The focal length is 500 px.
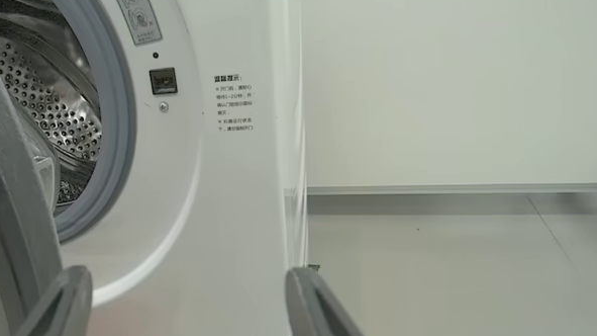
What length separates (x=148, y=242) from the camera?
0.46 metres

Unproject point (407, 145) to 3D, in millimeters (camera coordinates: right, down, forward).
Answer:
(199, -40, 1060)

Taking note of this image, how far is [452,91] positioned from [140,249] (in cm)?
72.0

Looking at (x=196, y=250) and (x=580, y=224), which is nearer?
(x=196, y=250)

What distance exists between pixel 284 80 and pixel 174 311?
0.24 metres

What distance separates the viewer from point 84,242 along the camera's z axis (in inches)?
18.25

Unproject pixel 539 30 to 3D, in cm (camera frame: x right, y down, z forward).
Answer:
(38.1, -21.9, 96.6)

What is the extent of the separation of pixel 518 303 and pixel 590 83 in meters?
0.41

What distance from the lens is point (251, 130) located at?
1.294 feet

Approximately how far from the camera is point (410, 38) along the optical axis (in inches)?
38.33

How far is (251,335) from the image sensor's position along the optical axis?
48.3 centimetres

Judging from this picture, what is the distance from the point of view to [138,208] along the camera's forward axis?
44.5 cm

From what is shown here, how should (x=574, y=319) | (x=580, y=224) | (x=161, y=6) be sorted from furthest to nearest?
(x=580, y=224)
(x=574, y=319)
(x=161, y=6)

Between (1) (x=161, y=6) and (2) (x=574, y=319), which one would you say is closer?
(1) (x=161, y=6)

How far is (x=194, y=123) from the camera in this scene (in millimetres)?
405

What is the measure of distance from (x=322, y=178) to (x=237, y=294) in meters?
0.65

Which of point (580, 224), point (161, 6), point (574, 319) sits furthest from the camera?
point (580, 224)

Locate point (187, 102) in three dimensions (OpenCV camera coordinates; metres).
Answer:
(-0.089, -0.053, 0.398)

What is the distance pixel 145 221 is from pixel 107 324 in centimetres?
13.3

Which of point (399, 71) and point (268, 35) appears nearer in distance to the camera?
point (268, 35)

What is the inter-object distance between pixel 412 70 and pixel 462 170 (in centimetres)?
22.7

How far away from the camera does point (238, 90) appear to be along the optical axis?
15.06 inches

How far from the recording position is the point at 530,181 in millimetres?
1084
